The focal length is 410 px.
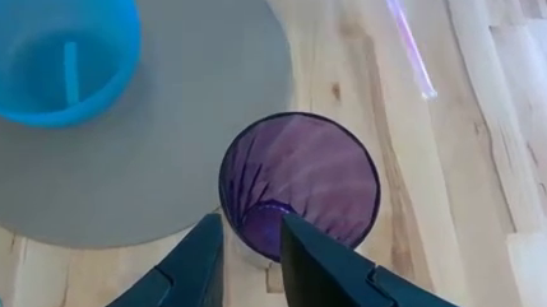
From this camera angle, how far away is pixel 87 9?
1.351ft

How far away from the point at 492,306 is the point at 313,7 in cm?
34.7

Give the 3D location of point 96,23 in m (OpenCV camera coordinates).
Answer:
(-0.186, -0.137, 0.418)

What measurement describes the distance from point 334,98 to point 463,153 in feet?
0.445

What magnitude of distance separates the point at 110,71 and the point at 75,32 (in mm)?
63

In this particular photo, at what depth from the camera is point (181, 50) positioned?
17.35 inches

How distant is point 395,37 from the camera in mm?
476

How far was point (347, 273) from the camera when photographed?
7.4 cm

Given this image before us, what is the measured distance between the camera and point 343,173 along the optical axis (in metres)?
0.257

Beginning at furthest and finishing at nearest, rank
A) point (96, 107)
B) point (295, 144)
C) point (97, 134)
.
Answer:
point (97, 134) > point (96, 107) > point (295, 144)

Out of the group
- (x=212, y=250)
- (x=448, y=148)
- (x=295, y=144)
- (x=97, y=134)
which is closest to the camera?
(x=212, y=250)

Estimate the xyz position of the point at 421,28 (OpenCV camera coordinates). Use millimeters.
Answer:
(161, -138, 485)

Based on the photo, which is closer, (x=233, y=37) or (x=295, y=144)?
(x=295, y=144)

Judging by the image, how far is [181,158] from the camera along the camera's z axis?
1.293 ft

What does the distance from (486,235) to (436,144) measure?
95 mm

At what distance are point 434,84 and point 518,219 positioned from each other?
0.503 ft

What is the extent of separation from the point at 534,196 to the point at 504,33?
0.613ft

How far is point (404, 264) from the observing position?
0.383 metres

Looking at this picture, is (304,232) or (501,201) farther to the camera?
(501,201)

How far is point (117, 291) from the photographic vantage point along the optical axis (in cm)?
34.3

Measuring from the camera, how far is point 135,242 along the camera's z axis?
1.177ft

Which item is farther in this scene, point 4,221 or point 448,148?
point 448,148

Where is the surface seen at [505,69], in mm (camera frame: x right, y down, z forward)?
(244, -89, 475)
